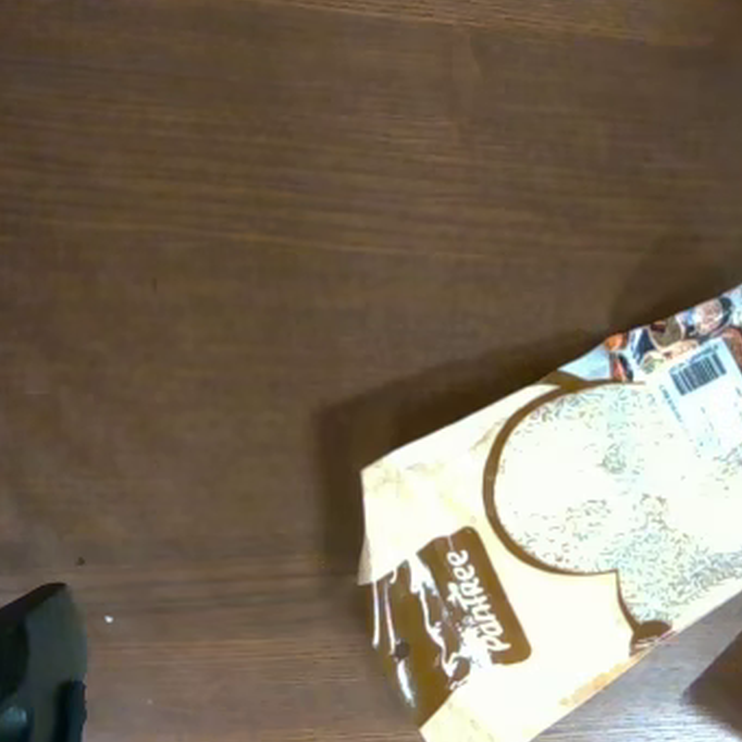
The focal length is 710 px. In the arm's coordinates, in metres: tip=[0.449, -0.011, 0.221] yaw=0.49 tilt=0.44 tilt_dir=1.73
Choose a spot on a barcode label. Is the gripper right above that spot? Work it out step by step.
Barcode label: at (710, 384)
Spot straight below the gripper: (357, 423)
Error right in the picture ≈ 0.164 m
Error up in the picture ≈ 0.019 m
Picture right, in the arm's axes = (cos(yaw), sin(yaw)) = (cos(0.49), sin(0.49)) = (0.882, 0.471)
Picture up, in the arm's axes = (-sin(yaw), cos(yaw)) = (-0.471, 0.882)
Move = error right · picture right + error up · picture up = 0.164 · (0.882, 0.471) + 0.019 · (-0.471, 0.882) = (0.136, 0.094) m
Goal = tip + move = (0.449, -0.011) + (0.136, 0.094) = (0.585, 0.083) m
Distance to move = √(0.136² + 0.094²) = 0.165 m
Lined up (within 0.02 m)? 0.165 ≥ 0.02, so no
